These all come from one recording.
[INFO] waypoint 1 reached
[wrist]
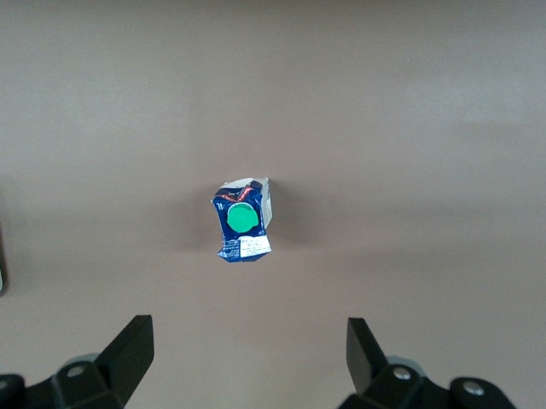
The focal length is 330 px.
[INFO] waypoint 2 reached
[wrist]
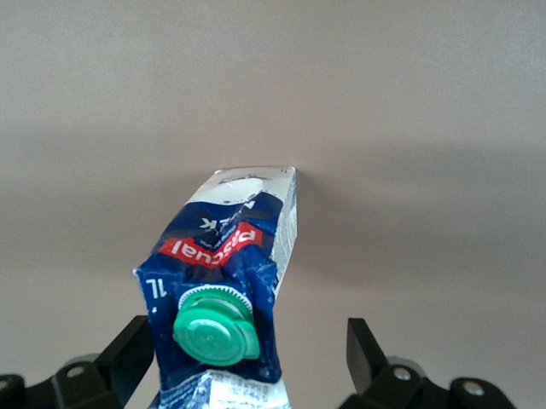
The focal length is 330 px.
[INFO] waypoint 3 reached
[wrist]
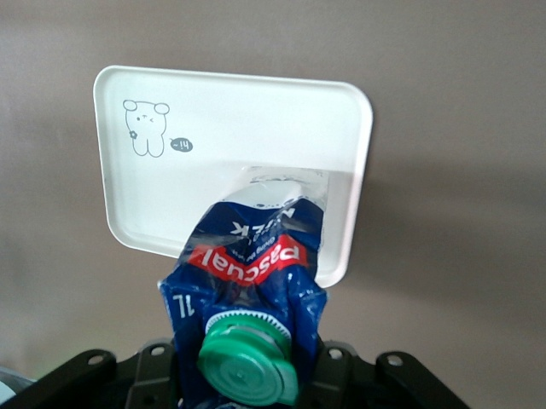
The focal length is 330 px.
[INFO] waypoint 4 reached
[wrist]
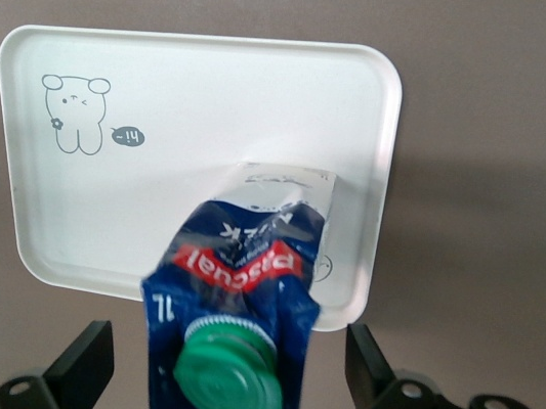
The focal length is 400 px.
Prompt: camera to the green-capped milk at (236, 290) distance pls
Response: About 13.0 cm.

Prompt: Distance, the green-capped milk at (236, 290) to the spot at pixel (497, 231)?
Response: About 23.9 cm.

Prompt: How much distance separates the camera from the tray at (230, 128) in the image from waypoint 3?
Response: About 35.3 cm.

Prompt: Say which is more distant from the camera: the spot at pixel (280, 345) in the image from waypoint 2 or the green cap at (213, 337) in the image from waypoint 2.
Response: The spot at pixel (280, 345) in the image from waypoint 2.

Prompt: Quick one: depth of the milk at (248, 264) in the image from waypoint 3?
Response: About 13.5 cm.

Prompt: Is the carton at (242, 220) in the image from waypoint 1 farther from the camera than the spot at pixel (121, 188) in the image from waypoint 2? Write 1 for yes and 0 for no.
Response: 1

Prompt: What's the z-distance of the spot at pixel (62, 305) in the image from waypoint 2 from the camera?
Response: About 36.8 cm.

